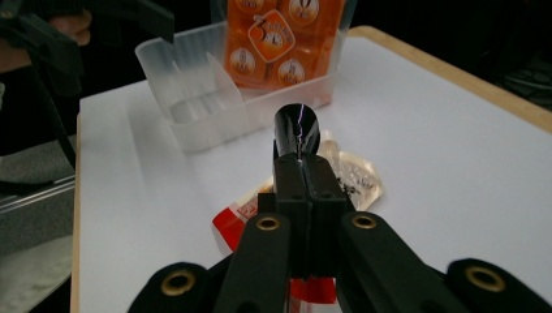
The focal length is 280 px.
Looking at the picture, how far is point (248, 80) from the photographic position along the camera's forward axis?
391 mm

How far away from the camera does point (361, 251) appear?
6.0cm

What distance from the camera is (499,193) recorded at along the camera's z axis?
0.27 m

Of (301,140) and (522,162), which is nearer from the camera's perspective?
(301,140)

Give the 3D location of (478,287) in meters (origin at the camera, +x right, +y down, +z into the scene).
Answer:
(0.037, 0.024, 0.051)

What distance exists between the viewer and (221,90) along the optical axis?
40.1 centimetres

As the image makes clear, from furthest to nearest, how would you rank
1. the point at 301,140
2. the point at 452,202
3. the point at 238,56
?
1. the point at 238,56
2. the point at 452,202
3. the point at 301,140

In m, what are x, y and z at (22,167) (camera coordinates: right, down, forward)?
(-1.205, 0.053, 1.339)

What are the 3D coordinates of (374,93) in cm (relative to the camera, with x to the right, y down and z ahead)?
(14.1, -9.0, 40.5)

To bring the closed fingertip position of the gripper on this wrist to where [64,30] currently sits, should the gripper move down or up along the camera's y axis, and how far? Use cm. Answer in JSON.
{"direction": "up", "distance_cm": 11.1}

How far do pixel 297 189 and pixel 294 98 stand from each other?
278 millimetres

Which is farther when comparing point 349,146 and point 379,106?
point 379,106

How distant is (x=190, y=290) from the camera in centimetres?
5.2

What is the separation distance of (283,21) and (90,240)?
316 millimetres

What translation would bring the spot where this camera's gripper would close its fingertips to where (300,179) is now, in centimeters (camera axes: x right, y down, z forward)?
(-0.1, 0.1, -1.9)

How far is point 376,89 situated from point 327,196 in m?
0.37

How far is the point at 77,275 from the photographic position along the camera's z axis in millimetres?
246

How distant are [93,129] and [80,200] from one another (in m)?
0.13

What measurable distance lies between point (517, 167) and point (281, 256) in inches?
13.51

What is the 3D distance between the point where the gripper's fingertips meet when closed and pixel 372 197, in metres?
0.18

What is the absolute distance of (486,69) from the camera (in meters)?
1.38

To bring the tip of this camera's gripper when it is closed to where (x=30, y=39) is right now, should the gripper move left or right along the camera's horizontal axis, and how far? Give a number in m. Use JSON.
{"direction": "left", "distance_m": 0.159}

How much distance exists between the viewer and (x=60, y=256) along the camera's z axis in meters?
0.34

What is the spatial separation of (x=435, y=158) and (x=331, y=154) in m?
0.12

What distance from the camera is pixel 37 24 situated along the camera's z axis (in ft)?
0.56

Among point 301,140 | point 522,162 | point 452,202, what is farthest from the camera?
point 522,162

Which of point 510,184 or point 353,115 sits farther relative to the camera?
point 353,115
